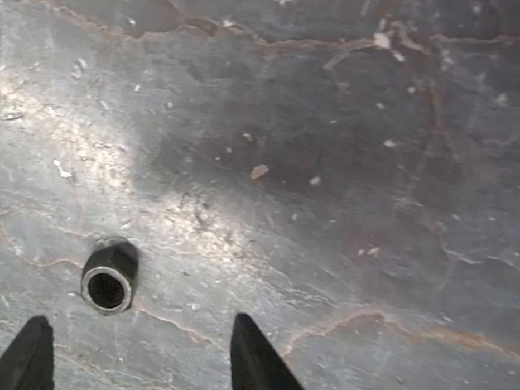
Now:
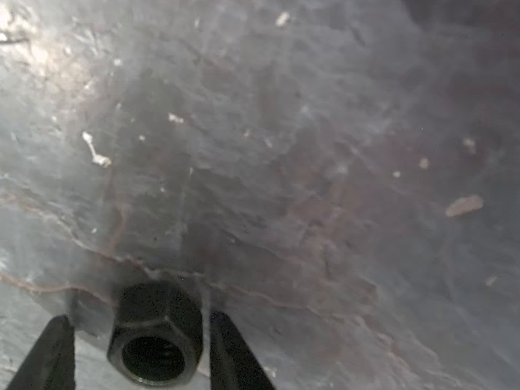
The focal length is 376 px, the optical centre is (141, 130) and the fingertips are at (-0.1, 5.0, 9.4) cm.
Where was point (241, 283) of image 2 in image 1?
[156, 241]
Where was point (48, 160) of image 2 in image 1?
[38, 179]
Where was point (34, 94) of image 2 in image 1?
[28, 143]
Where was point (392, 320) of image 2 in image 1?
[250, 254]
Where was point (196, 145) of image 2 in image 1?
[112, 159]
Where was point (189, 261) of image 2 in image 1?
[124, 231]
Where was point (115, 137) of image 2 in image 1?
[71, 160]
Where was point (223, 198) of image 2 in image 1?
[133, 187]
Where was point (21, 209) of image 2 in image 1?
[27, 211]
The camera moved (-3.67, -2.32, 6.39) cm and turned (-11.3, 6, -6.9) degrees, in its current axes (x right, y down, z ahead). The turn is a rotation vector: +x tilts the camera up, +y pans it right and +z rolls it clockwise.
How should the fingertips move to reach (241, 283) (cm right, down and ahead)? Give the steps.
Match in image 1: (156, 241)
Lens distortion: small
Without the rotation = (156, 241) rotated by (11.3, -6, 6.9) degrees = (108, 163)
Shift in x = 108 - 241 = -133 px
Pixels from centre = 108 - 141 = -33 px
Depth = (focal length · move right - pixels from centre · move ahead) / shift = (376 · (-3.67) - (-33) · 6.39) / (-133) = (-1379.92 - (-210.87)) / (-133) = -1169.05 / (-133) = 8.8 cm
Right of the camera ≈ 2.3 cm
Down from the camera ≈ 3.4 cm
From the fingertips = (right, down, depth) - fingertips = (2.3, 3.4, 8.8) - (-0.1, 5.0, 9.4) = (2.4, -1.6, -0.6) cm
Between the fingers? maybe
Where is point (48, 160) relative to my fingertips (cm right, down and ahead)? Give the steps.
Match in image 1: (38, 179)
Lens distortion: small
Without the rotation = (38, 179) rotated by (11.3, -6, 6.9) degrees = (-6, 89)
Shift in y = 89 - 160 = -71 px
Pixels from centre = 89 - 130 = -41 px
Depth = (focal length · move down - pixels from centre · move ahead) / shift = (376 · (-2.32) - (-41) · 6.39) / (-71) = (-872.32 - (-261.99)) / (-71) = -610.33 / (-71) = 8.6 cm
Right of the camera = (x - centre x) · depth / focal length = (48 - 141) · 8.6 / 376 = -2.1 cm
Down from the camera = (y - centre y) · depth / focal length = (160 - 130) · 8.6 / 376 = 0.7 cm
From the fingertips = (right, down, depth) - fingertips = (-2.1, 0.7, 8.6) - (-0.1, 5.0, 9.4) = (-2.0, -4.3, -0.8) cm
Between the fingers? no
